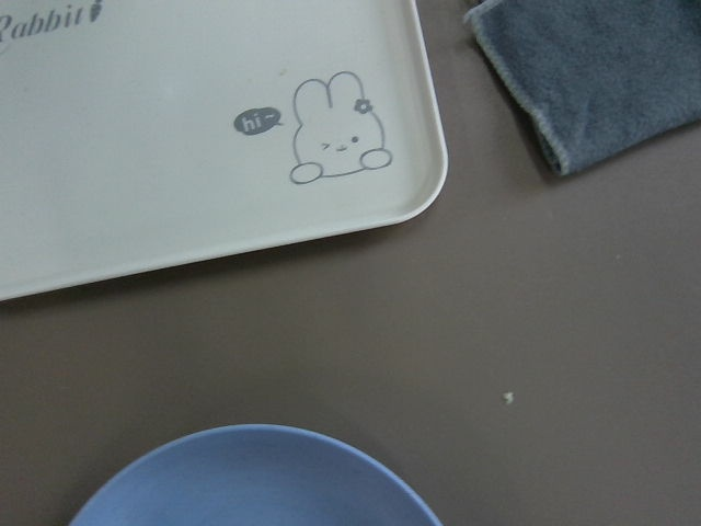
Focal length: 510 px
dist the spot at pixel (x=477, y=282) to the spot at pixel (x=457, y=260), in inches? 0.6 in
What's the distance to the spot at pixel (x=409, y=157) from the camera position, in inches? 11.6 in
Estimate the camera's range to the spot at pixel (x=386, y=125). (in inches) 11.8 in
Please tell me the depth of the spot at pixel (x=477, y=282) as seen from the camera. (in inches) 11.1 in
